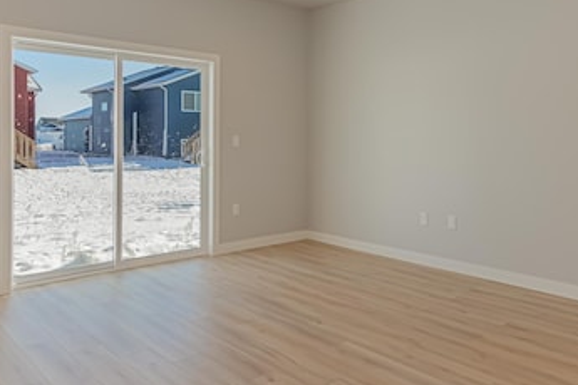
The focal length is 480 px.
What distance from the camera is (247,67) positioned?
5.41m

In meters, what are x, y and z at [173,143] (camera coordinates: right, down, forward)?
(-1.20, -0.54, 5.08)

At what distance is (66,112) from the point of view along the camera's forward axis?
441 cm

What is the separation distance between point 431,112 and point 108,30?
10.5ft

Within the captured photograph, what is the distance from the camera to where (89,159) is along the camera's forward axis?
458cm

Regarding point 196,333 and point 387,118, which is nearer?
point 196,333

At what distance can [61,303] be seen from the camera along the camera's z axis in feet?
12.7

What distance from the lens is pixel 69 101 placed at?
174 inches

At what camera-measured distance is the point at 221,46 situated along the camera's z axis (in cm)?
517

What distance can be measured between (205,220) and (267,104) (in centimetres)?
151

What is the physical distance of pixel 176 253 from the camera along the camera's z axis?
5.18 meters

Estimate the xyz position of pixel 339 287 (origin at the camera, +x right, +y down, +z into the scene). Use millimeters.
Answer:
(442, 791, 4166)

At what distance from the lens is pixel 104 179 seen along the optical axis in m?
4.69

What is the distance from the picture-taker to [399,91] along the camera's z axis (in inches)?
195

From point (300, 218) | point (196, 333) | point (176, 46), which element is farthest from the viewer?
point (300, 218)

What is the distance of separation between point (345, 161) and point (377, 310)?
92.9 inches

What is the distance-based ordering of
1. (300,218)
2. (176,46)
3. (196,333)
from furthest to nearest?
(300,218)
(176,46)
(196,333)

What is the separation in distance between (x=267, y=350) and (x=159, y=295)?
1.40 meters

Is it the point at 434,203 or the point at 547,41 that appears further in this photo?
the point at 434,203

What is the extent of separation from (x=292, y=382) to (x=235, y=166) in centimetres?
319

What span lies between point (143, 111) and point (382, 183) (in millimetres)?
2613

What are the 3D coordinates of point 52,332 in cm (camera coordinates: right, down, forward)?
(-151, 88, 332)

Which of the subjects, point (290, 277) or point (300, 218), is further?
point (300, 218)
